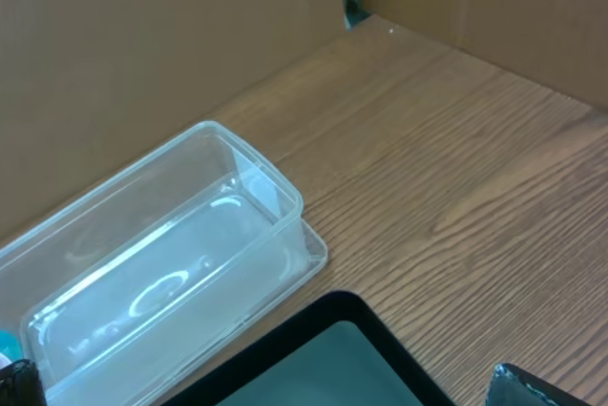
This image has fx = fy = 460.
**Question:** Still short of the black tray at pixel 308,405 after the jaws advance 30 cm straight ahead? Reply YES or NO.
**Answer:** NO

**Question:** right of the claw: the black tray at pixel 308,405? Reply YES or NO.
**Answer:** YES

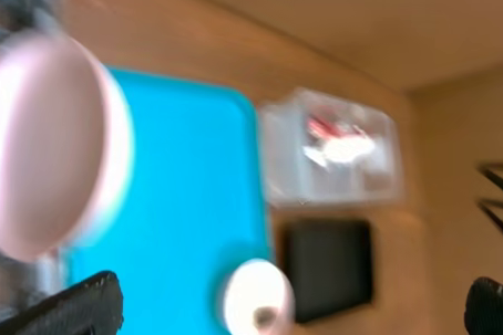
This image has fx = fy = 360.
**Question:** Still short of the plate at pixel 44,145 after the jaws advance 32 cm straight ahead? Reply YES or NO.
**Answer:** NO

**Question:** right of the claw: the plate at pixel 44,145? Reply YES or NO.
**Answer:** NO

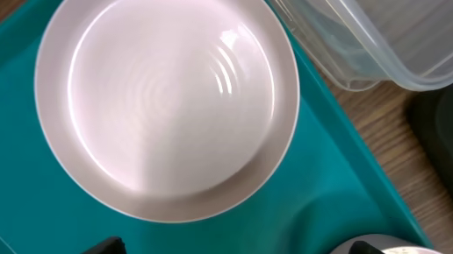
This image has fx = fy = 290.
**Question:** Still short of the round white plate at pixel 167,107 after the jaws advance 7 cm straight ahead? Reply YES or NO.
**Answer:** YES

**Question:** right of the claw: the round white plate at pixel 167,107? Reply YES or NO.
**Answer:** NO

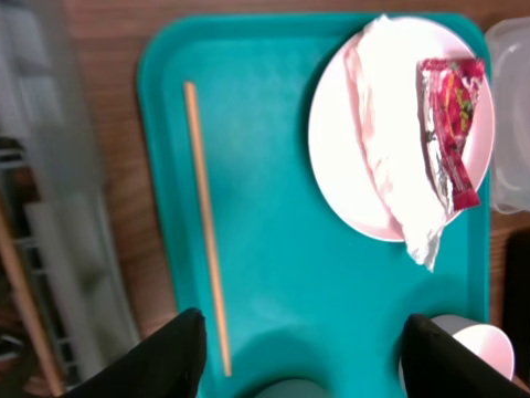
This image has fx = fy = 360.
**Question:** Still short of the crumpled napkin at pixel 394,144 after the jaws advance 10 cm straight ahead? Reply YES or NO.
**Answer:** YES

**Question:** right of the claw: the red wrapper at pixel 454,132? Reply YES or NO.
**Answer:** YES

